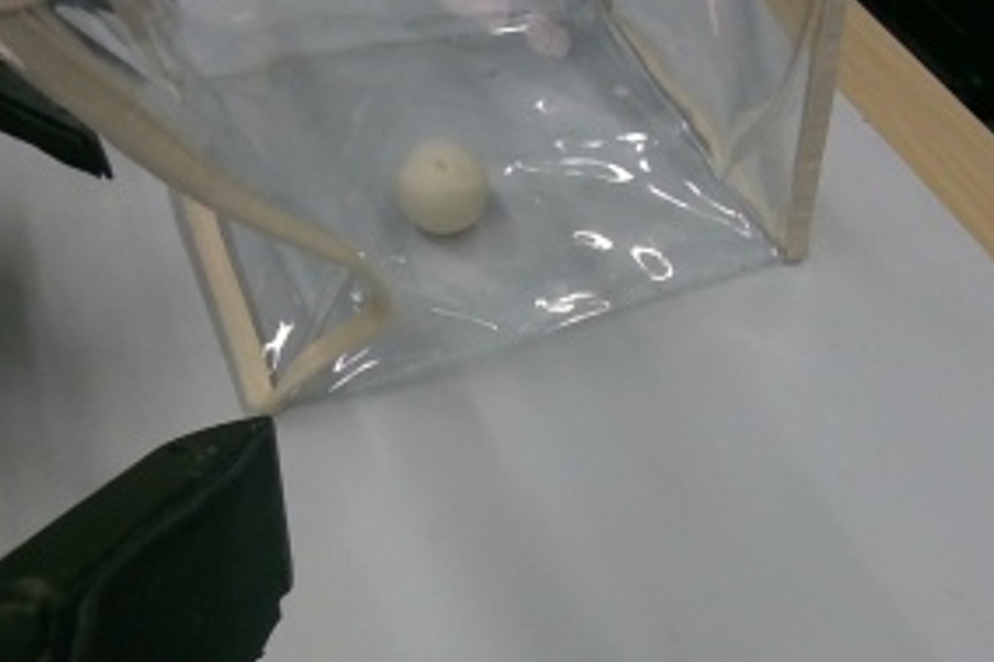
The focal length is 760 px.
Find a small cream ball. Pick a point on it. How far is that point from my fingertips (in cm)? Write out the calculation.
Where the fingertips would meet: at (650, 442), depth ≈ 11.2 cm
Small cream ball: at (442, 187), depth ≈ 32.2 cm
Ahead = object depth − fingertip depth = 32.2 − 11.2 = 21.0 cm
Right of the fingertips ≈ -7.1 cm
Down from the fingertips ≈ -9.6 cm
Distance = √(ahead² + right² + down²) = √(21.0² + (-7.1)² + (-9.6)²) = 24.2 cm
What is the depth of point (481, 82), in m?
0.395
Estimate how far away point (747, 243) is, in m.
0.356
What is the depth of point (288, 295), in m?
0.311
